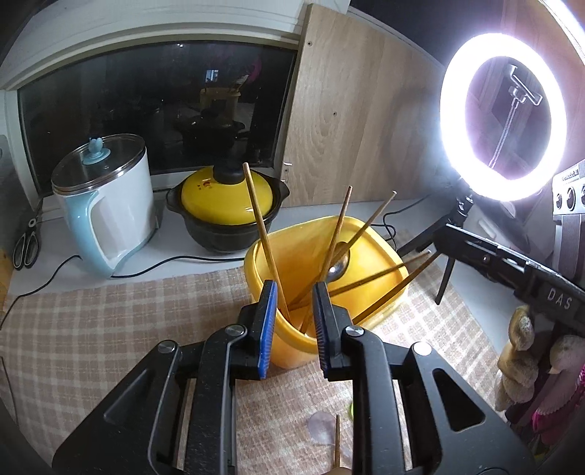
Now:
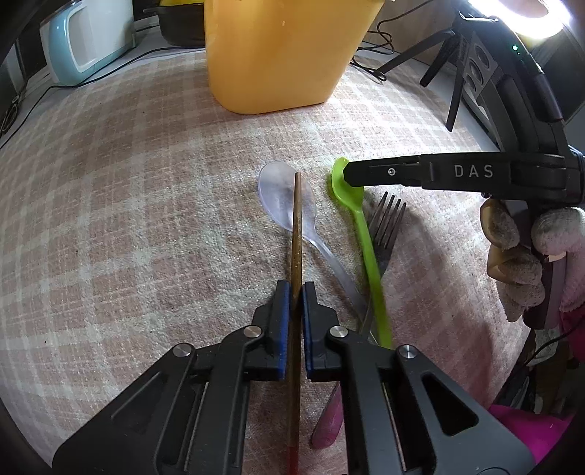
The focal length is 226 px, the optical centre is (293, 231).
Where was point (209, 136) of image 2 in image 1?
[268, 390]
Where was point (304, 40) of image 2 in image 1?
hidden
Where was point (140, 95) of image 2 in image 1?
[194, 333]
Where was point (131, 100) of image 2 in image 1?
[187, 337]
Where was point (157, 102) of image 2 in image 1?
hidden
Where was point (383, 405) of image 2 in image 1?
on the gripper
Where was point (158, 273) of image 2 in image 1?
[257, 471]
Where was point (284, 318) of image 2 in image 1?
on the gripper
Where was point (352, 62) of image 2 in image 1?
hidden
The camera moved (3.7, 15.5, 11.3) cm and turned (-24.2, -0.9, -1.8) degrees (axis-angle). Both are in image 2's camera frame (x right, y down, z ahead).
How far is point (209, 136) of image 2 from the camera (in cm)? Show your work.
Same point in image 1: (268, 390)
Lens distortion: too large to triangulate
Depth: about 15.8 cm
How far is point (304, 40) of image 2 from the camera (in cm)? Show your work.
Same point in image 1: hidden, so can't triangulate
Depth: about 11.6 cm
